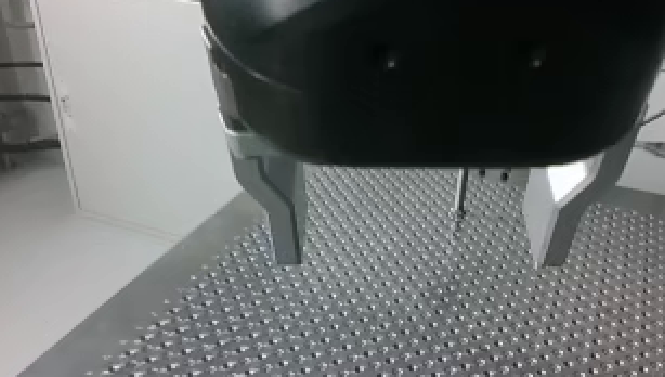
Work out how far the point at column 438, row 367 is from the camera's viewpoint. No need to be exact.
~538 millimetres
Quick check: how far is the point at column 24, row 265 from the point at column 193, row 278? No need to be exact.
~1350 millimetres
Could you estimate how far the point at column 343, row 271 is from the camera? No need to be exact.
~656 millimetres
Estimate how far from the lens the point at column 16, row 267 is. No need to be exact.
~1794 millimetres
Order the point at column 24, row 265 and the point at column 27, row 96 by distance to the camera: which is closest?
The point at column 24, row 265
